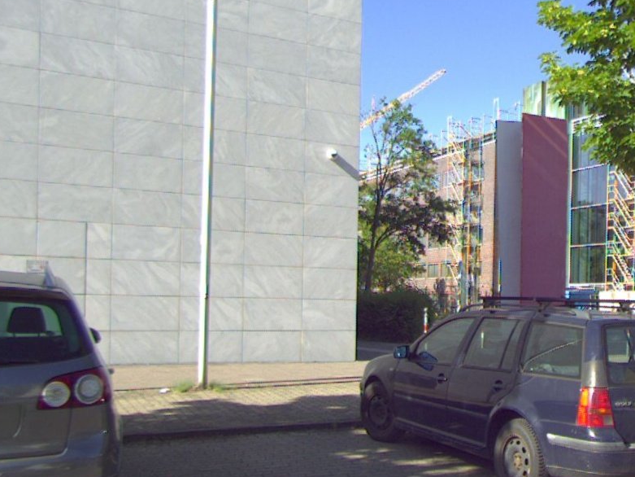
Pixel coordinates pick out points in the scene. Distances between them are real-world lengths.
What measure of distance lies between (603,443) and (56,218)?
1123 cm

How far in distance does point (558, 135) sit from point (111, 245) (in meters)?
15.8

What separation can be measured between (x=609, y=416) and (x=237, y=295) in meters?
10.8

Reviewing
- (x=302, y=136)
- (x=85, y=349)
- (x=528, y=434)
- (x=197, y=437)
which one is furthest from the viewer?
(x=302, y=136)

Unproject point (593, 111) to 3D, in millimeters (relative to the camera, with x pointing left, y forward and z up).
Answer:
(-3110, 8826, 1394)

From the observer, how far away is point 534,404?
5749mm

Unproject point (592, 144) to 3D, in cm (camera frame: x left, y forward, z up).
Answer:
(-312, 886, 105)

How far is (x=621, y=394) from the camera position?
5290 mm

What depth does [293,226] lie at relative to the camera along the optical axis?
15.9m

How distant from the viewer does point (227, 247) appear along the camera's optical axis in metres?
15.5

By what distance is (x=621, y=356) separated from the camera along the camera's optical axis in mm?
6392

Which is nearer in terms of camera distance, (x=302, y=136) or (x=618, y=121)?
(x=618, y=121)

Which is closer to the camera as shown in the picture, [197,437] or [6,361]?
[6,361]

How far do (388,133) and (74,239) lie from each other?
36.1 meters

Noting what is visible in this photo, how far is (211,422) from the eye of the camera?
28.0 ft

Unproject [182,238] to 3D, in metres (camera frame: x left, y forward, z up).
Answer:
(2.36, 15.21, -0.02)

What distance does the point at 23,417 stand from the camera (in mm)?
4502

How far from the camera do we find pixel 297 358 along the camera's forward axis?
14.4 meters

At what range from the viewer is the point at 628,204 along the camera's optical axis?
191 feet

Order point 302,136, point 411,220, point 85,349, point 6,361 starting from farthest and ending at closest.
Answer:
point 411,220 → point 302,136 → point 85,349 → point 6,361

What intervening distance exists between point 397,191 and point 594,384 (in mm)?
47096

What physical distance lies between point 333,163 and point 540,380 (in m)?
10.9
